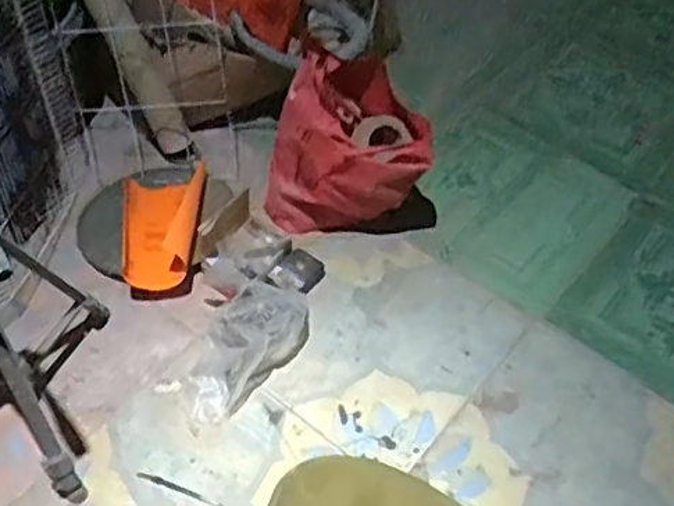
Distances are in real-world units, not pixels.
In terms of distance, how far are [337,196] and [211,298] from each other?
0.28m

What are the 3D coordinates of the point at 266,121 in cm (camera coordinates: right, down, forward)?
(-13.6, -25.1, 149.3)

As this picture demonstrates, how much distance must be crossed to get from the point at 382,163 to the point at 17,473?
0.73m

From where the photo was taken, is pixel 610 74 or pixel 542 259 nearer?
pixel 542 259

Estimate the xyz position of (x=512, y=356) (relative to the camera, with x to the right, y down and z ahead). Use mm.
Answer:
(276, 163, 1251)

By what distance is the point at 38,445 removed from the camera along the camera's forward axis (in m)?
1.12

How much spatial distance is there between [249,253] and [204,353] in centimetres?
17.9

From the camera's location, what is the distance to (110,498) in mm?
1092

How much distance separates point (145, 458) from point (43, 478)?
0.14 metres

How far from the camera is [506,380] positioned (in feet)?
4.06

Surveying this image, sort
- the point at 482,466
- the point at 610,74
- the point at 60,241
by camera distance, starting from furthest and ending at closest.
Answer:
1. the point at 610,74
2. the point at 60,241
3. the point at 482,466

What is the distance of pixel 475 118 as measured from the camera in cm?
163.1

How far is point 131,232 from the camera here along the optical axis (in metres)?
1.32

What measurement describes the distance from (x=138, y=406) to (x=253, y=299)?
0.24m

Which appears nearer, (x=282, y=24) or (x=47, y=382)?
(x=47, y=382)

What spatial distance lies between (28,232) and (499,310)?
78.0cm

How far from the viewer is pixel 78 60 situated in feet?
4.49

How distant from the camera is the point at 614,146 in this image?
1.56 meters

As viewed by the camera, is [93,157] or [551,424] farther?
[93,157]

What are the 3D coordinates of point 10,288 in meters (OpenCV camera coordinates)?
(-0.532, 0.058, 1.260)

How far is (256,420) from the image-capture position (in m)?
1.18

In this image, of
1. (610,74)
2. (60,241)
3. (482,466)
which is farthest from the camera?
(610,74)

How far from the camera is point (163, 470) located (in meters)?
1.12
